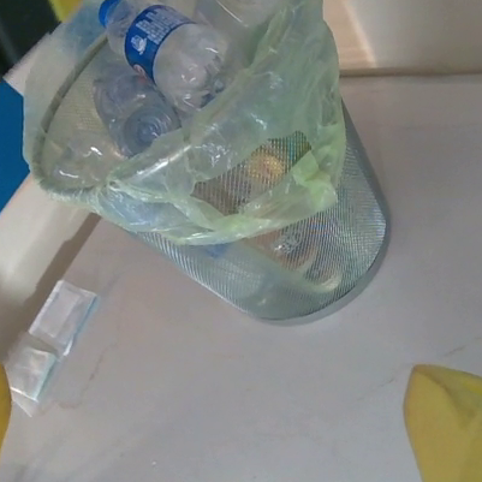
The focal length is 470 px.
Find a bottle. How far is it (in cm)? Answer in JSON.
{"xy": [185, 55], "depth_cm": 33.2}
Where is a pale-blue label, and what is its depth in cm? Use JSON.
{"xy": [156, 22], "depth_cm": 34.1}
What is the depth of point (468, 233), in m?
0.447
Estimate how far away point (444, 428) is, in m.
0.081
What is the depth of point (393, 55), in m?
0.612
